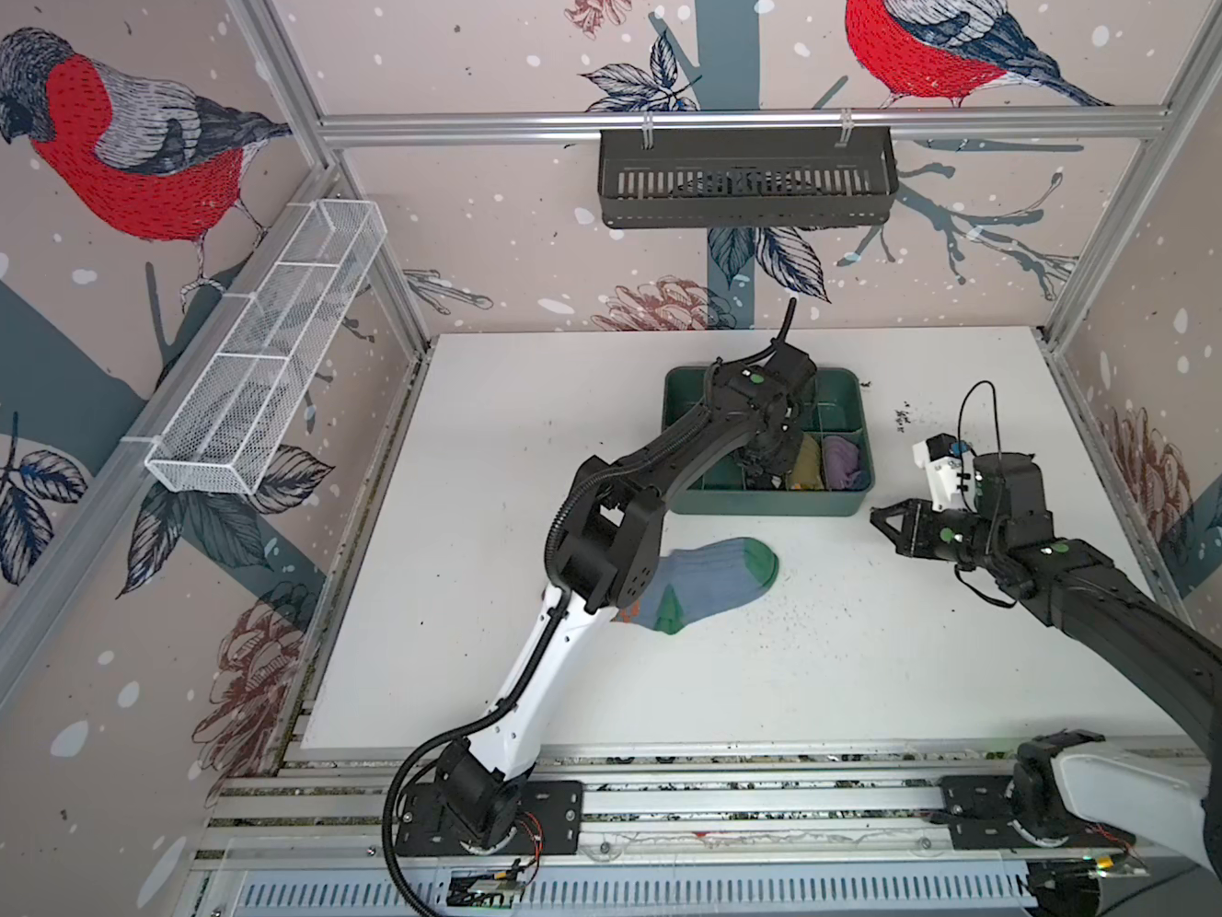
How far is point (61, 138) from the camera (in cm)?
59.9
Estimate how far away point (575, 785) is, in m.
0.760
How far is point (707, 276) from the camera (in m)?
1.182
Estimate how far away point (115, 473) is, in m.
0.615
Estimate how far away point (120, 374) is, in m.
0.652
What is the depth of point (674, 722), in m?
0.812
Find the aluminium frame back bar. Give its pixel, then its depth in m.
(1147, 127), 0.919 m
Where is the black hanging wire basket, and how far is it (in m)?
(675, 184), 1.073 m
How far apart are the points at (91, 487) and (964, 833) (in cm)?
93.6
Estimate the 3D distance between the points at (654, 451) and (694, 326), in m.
0.619
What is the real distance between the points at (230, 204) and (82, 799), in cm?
69.7
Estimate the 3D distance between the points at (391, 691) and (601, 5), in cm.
90.4
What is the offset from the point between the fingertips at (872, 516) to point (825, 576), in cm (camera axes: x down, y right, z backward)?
9.7, -4.7, -7.4
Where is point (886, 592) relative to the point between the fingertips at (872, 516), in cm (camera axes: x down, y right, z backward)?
11.5, 3.4, -6.0
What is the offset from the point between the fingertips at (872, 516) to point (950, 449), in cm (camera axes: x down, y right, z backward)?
-9.2, 7.2, 7.4
